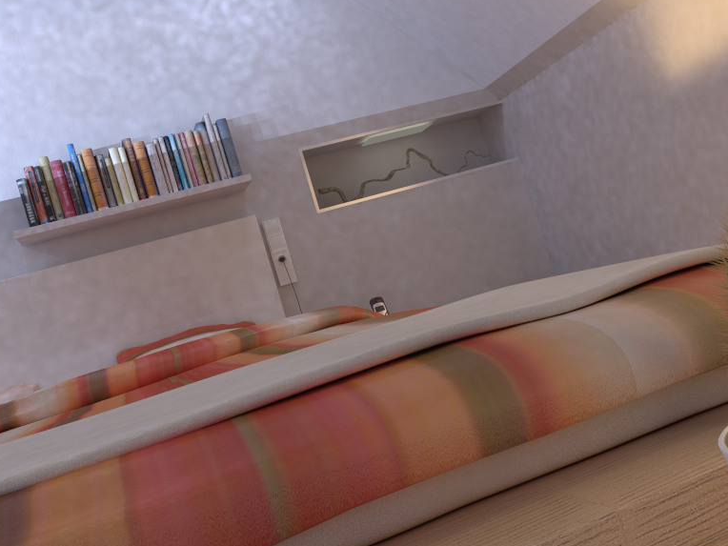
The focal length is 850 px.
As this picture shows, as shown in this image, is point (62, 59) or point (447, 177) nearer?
point (62, 59)

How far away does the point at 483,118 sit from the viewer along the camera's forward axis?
423 cm

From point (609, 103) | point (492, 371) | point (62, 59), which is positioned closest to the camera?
point (492, 371)

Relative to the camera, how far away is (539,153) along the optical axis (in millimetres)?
3812

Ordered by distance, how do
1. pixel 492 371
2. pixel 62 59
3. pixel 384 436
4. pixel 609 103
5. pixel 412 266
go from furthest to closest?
pixel 412 266, pixel 62 59, pixel 609 103, pixel 492 371, pixel 384 436

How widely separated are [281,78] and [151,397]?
9.02ft

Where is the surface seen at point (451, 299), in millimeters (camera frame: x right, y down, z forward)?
(398, 121, 3843)

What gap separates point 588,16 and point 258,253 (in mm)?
1598

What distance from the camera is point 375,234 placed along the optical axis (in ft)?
12.4

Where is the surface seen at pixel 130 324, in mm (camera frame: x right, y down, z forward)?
(-924, 203, 3368)

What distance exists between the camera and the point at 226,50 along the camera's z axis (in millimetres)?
3679

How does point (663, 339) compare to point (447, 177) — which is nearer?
point (663, 339)

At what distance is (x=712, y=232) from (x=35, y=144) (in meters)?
2.61

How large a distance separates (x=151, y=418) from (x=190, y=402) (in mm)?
54

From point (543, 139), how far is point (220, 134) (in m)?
1.42

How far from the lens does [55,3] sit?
3510mm

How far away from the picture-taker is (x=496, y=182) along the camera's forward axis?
13.0 feet

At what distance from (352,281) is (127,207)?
101 centimetres

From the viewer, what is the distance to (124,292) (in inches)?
133

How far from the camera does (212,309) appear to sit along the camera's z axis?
3458 mm

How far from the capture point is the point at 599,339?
2.50ft

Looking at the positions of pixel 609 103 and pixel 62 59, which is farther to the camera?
pixel 62 59

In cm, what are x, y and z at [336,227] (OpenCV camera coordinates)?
(-12, -20, 373)
